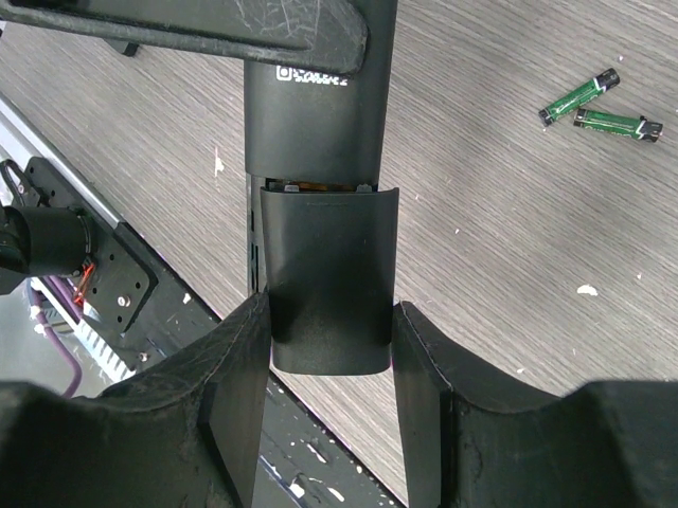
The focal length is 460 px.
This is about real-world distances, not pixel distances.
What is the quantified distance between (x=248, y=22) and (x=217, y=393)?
0.083m

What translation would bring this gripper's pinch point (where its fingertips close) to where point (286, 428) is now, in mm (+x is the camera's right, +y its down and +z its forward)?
(-38, 118, 205)

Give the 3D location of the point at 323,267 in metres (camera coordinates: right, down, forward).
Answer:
(-0.004, 0.004, 0.133)

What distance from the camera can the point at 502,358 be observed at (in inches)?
11.25

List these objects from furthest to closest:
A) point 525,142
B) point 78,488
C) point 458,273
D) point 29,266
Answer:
1. point 29,266
2. point 458,273
3. point 525,142
4. point 78,488

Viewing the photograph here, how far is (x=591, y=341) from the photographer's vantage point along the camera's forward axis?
0.265 metres

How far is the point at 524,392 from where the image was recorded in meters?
0.072

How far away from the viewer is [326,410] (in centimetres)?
34.0

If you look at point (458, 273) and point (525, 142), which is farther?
point (458, 273)

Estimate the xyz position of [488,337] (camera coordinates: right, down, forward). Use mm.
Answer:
(95, 53, 289)

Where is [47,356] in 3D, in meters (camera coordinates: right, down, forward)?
(-0.301, 0.105, 0.469)

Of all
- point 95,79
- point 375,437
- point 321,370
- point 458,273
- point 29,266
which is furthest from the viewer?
point 95,79

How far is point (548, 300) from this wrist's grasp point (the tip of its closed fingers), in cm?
17.8

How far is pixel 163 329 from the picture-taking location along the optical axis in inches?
15.81

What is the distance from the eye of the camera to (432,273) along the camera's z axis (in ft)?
0.992

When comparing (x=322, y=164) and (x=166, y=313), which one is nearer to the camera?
(x=322, y=164)

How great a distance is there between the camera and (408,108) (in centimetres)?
30.4

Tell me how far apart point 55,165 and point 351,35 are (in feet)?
1.462

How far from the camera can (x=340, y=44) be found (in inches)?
4.31

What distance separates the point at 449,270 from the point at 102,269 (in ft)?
1.033

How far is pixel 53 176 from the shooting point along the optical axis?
1.450 ft

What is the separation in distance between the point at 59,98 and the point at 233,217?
0.792 feet

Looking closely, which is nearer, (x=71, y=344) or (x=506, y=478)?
(x=506, y=478)

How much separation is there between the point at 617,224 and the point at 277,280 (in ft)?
0.705

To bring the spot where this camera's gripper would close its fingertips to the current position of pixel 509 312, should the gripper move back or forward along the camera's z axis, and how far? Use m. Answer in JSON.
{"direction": "forward", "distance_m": 0.133}

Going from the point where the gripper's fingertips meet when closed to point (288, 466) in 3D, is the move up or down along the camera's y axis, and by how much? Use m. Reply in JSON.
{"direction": "down", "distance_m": 0.148}

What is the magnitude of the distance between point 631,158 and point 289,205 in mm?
220
